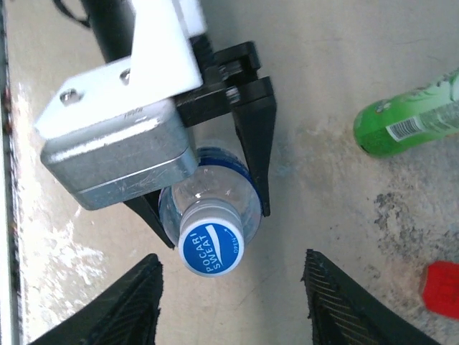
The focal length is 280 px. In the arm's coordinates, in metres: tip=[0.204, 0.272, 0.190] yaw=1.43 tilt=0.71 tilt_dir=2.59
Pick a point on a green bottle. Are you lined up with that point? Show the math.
Green bottle: at (421, 115)
Where the gripper would land if lowered vertically: (212, 255)
Offset right in the image ≈ 0.222 m
Offset up in the image ≈ 0.110 m
Image right, in the arm's axes = (cos(yaw), sin(yaw)) = (cos(1.43), sin(1.43)) = (0.140, 0.990)
Image up, in the arm's axes = (-sin(yaw), cos(yaw)) = (-0.990, 0.140)
Move = offset right × image right + offset up × image up = 0.222 × (0.140, 0.990) + 0.110 × (-0.990, 0.140) = (-0.078, 0.235) m
New position = tip + move = (0.204, 0.272) + (-0.078, 0.235) = (0.126, 0.507) m
Length of the move = √((-0.078)² + 0.235²) = 0.248 m
Lined up (within 0.02 m)? 0.248 ≥ 0.02, so no
